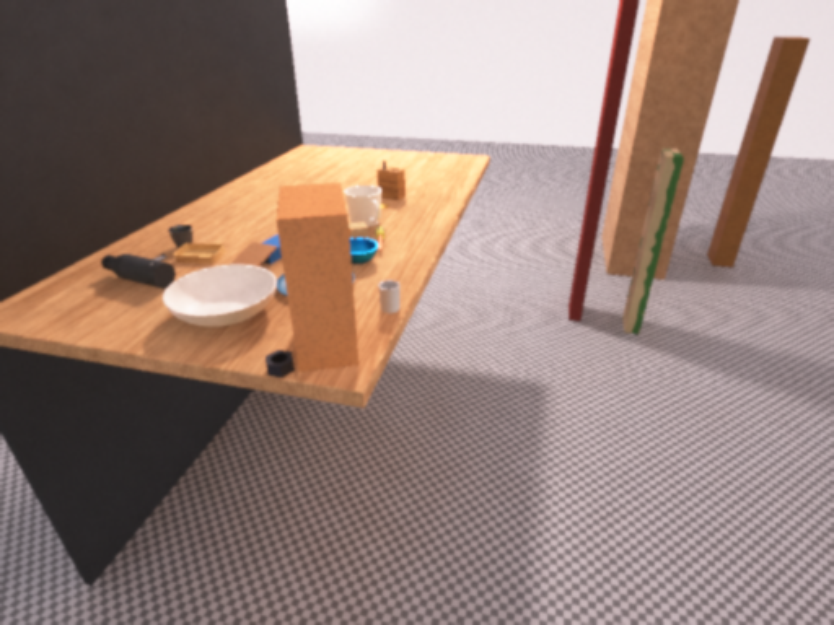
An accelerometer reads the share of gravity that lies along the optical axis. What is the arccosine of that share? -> 59 deg
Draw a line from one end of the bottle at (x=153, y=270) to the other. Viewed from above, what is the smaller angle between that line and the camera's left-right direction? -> 24 deg
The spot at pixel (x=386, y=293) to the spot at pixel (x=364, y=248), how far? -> 25.7 cm
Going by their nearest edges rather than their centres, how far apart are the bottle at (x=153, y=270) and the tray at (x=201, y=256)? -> 6.6 cm
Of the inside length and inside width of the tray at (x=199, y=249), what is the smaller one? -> 6.2 cm
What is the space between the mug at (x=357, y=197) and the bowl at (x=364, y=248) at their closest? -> 12.5 cm
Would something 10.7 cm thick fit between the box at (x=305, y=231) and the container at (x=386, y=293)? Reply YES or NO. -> NO
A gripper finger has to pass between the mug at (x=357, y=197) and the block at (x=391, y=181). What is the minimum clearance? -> 13.4 cm
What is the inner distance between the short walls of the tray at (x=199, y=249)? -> 8.7 cm
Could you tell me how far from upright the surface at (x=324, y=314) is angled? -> 0 deg
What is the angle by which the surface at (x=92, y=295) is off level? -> 0 deg
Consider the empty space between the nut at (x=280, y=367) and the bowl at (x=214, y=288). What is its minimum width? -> 10.5 cm
